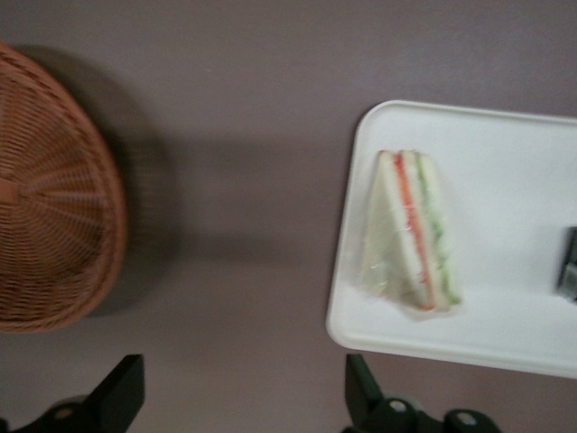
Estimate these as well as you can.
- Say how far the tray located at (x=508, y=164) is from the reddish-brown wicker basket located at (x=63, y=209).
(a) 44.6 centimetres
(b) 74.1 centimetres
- a
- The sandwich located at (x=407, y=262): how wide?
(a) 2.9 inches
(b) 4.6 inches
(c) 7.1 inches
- a
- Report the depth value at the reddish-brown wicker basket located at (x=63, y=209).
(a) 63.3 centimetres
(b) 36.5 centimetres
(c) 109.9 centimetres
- b
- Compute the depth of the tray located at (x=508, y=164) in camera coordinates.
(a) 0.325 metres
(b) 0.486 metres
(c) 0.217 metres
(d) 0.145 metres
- a
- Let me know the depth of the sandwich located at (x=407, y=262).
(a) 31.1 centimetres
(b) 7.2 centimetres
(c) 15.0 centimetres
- a
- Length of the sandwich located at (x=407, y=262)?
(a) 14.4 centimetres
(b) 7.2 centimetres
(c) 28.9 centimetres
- a
